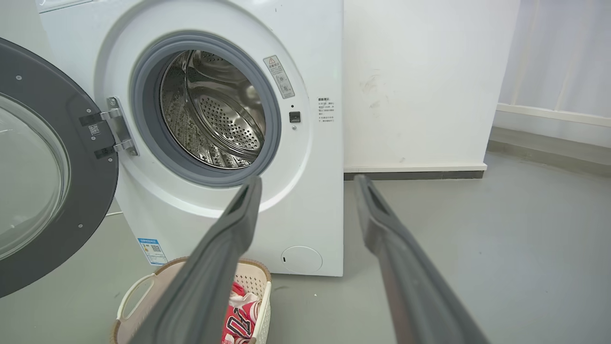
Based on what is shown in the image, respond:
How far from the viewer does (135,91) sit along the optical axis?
50.9 centimetres

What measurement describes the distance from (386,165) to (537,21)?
100.8 cm

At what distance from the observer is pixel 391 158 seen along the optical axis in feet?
3.679

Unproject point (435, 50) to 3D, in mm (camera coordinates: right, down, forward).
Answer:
(511, -462, 900)

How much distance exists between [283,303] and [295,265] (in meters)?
0.103

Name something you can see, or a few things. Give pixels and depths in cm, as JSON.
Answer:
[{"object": "door", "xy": [43, 172], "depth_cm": 42.4}]

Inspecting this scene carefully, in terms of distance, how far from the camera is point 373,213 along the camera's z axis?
0.085 meters

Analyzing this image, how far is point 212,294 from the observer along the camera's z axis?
2.56 inches

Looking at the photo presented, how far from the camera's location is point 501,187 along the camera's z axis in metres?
1.032

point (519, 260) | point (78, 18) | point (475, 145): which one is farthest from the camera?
point (475, 145)

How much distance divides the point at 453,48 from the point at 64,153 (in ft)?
3.995

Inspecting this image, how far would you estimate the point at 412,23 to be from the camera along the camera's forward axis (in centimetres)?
86.9

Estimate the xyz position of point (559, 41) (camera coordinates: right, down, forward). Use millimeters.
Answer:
(1254, -624, 1071)

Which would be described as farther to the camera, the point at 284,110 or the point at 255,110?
the point at 255,110

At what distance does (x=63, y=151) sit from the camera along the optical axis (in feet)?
1.452

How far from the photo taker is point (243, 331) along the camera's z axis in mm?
492

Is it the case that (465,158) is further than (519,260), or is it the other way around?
(465,158)

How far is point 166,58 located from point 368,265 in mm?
761
